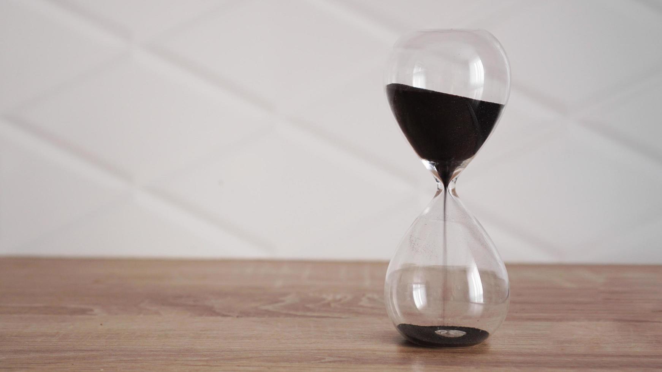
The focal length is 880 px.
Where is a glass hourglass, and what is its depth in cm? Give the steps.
Position in the image: (445, 141)
Edge pixels: (445, 344), (448, 30)
Size in the image = sqrt((448 - 445)^2 + (344 - 30)^2) = 314 px
Actual size ≈ 15.0 cm
Depth = focal length * actual size / size in the image = 880 * 15.0 / 314 = 42.0 cm
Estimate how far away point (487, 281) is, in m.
0.421
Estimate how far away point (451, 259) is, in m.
0.425
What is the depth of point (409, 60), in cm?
40.9
